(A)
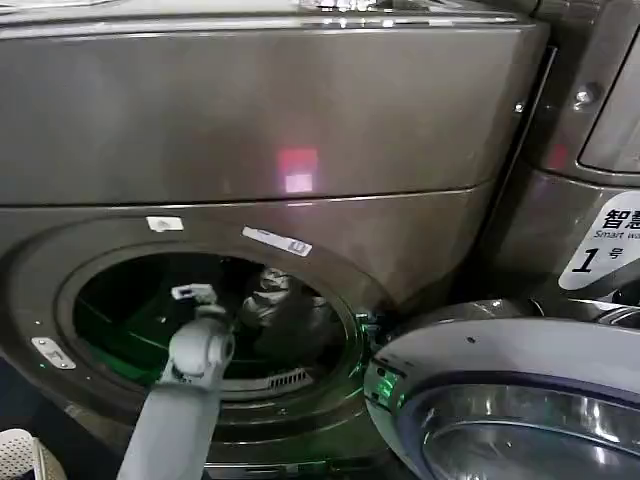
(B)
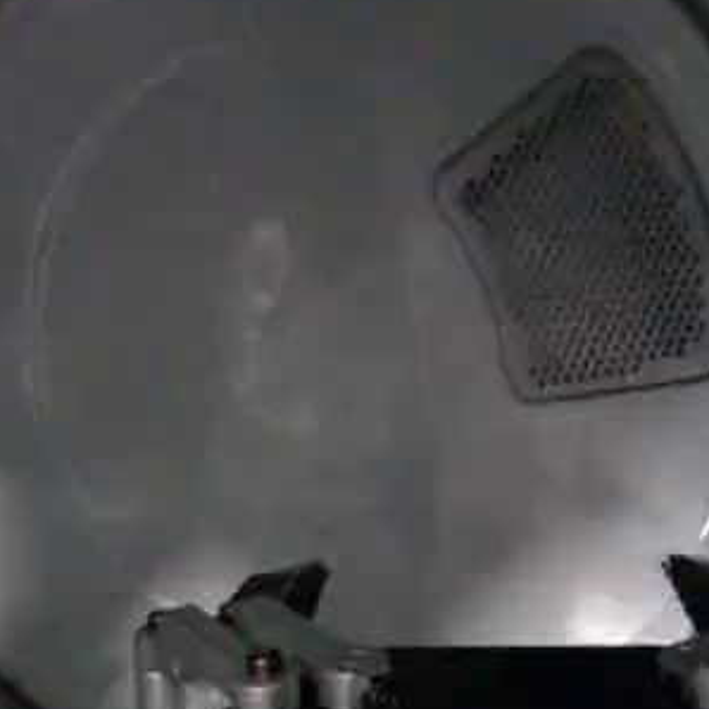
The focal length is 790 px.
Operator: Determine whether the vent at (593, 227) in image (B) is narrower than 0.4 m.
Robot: yep
